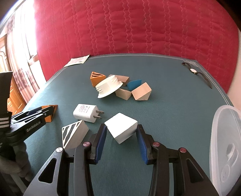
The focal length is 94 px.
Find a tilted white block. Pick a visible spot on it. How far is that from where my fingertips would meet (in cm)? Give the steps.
Where the fingertips would meet: at (121, 129), depth: about 12.9 cm
Tilted white block: at (121, 130), depth: about 10.7 cm
Forward = object depth - fingertip depth = 10.7 - 12.9 = -2.2 cm
Right of the fingertips: about 0.0 cm
Down from the fingertips: about -0.6 cm
Distance = sqrt(forward^2 + right^2 + down^2) = sqrt((-2.2)^2 + 0.0^2 + (-0.6)^2) = 2.3 cm
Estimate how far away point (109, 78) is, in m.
0.207
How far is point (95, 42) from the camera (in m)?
0.418
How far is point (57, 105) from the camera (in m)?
0.215
